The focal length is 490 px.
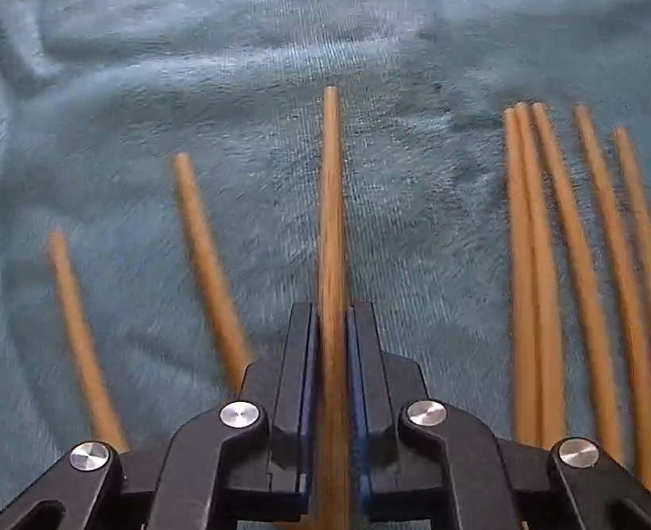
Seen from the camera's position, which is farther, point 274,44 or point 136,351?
point 274,44

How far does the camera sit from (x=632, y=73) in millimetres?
179

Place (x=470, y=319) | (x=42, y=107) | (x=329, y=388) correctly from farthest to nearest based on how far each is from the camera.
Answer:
(x=42, y=107) → (x=470, y=319) → (x=329, y=388)

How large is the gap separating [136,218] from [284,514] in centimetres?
10.7

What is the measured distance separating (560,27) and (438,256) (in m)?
0.13

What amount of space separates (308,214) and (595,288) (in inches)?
3.78

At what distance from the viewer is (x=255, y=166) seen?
0.508 feet

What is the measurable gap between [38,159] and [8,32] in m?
0.09

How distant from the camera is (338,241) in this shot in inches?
5.58

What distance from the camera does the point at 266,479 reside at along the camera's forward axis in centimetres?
7.4

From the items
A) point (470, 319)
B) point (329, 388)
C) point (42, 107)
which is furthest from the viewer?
point (42, 107)

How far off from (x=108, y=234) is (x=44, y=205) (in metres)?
0.03

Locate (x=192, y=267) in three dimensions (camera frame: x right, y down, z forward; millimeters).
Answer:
(-40, 1, 142)

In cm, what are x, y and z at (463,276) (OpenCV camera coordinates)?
(4.2, 0.4, 14.4)

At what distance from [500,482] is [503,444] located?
14 mm

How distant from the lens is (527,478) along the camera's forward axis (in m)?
0.07

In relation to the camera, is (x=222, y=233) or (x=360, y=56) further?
(x=360, y=56)

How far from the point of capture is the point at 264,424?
0.08 metres

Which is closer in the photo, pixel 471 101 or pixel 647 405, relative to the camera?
pixel 647 405

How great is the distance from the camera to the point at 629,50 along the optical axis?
185 millimetres

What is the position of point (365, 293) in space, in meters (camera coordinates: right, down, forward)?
(0.012, 0.008, 0.142)

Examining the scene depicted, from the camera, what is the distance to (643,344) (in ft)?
0.44

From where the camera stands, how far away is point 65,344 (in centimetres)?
13.2
